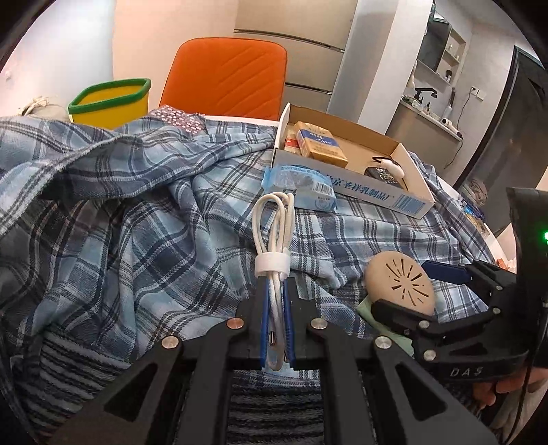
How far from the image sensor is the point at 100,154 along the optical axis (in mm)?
105

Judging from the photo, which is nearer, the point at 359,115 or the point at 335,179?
the point at 335,179

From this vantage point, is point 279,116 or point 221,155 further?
point 279,116

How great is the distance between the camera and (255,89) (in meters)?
0.479

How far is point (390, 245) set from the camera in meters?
0.215

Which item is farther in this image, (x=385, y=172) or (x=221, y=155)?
(x=385, y=172)

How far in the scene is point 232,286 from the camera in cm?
14.6

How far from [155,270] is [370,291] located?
0.171 m

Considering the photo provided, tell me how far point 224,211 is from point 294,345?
129 mm

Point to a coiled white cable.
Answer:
[274,233]

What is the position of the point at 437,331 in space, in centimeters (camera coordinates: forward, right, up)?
(8.2, 9.4, -5.9)

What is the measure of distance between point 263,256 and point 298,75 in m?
0.994

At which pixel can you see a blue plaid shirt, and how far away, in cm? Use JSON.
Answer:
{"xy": [136, 223], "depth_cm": 15.1}

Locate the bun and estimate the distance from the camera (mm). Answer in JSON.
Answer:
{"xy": [399, 282], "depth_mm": 156}

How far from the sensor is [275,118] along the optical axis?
1.681ft

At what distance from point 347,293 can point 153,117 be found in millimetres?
337

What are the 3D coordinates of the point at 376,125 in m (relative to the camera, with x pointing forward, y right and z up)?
(1.082, 0.640, 0.638)

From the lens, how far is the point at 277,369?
0.101m

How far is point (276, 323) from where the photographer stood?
0.105 metres

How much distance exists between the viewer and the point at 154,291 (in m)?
0.133
